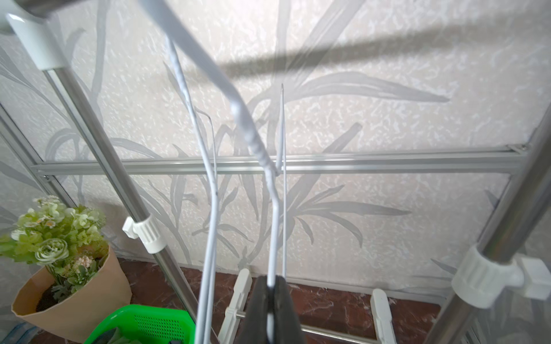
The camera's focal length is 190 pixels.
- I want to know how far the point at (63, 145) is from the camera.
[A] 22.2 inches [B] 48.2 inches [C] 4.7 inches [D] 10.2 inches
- [A] 22.2 inches
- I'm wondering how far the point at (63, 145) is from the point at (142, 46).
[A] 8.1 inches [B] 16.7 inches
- [B] 16.7 inches
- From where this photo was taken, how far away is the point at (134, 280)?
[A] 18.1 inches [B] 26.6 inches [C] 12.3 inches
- [B] 26.6 inches
